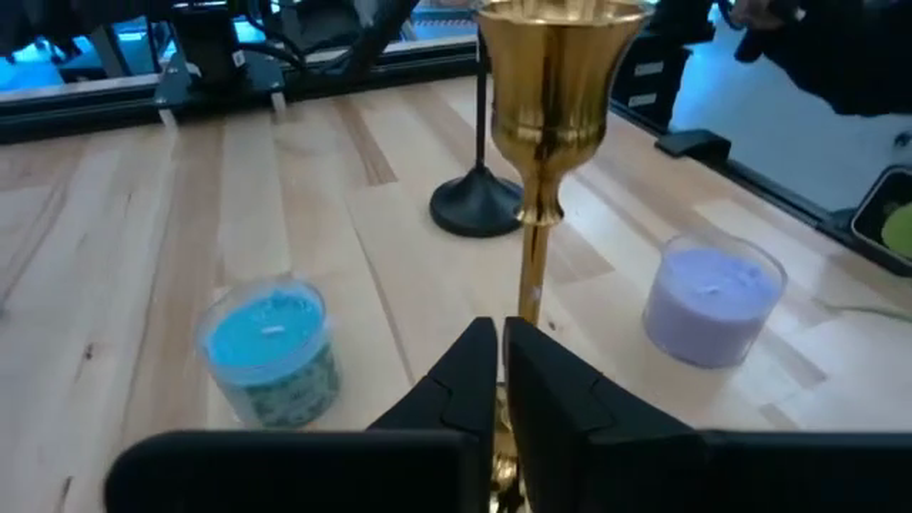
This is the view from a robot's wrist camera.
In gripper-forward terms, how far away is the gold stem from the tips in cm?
0.6 centimeters
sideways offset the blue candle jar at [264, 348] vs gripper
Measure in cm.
left 8.7 centimeters
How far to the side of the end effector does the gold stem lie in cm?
right 0.8 centimeters
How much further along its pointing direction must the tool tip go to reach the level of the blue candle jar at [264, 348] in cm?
6.2 centimeters
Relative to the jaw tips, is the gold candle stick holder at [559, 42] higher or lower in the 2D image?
higher
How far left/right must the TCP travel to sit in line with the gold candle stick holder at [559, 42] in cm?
right 0.6 centimeters
